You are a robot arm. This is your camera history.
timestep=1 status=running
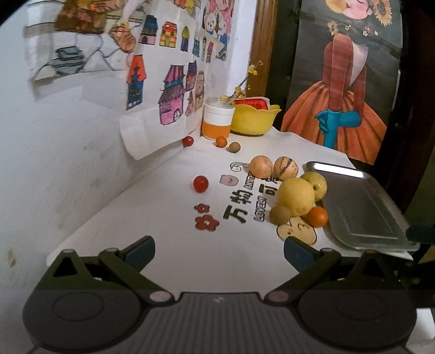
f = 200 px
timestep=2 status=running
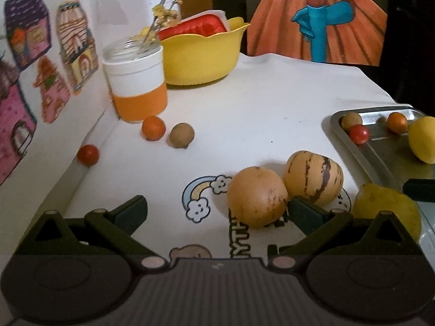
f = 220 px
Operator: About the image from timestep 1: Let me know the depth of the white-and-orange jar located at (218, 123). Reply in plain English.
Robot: It's roughly 20.2 in from the lens.
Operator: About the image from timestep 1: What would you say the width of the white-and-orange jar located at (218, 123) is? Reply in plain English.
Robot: My estimate is 3.1 in.
